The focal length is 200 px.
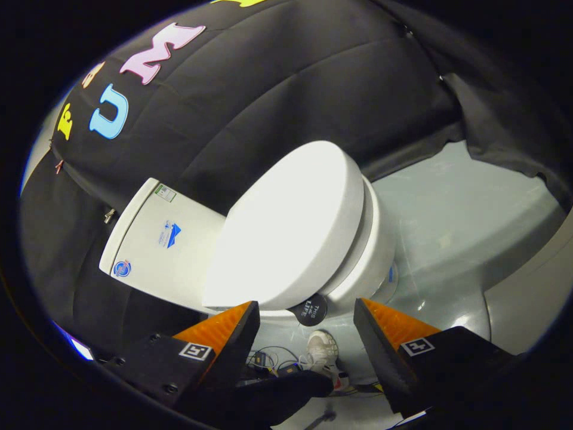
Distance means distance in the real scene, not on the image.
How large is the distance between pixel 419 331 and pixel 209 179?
2.928 ft

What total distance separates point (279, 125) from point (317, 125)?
0.128 metres

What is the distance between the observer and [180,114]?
1.839 feet

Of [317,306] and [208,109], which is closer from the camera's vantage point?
[317,306]

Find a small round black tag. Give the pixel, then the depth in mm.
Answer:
[308,310], 186 mm

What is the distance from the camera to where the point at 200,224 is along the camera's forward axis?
569 mm

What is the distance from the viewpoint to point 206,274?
494 millimetres

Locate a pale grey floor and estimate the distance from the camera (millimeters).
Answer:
(457, 215), 400 millimeters

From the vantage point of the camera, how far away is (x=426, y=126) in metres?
0.512

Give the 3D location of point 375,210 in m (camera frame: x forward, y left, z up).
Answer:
(0.220, -0.107, 0.007)

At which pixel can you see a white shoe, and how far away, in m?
(322, 350), 0.459 m

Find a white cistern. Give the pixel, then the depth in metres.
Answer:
[159, 245], 0.450 metres

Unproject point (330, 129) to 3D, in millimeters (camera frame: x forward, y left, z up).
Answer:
(597, -144, 337)

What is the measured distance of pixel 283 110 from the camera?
0.556 meters

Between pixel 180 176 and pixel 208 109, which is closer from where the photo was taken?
pixel 208 109

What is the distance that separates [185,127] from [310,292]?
75.8 centimetres

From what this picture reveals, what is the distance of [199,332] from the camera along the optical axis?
0.290 ft

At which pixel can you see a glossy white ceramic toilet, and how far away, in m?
(362, 263), 0.204 m

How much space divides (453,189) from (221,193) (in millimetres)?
925

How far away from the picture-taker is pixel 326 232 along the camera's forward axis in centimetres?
17.7

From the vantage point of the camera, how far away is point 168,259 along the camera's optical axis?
44.8 centimetres

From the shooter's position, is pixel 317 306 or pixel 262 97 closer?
pixel 317 306
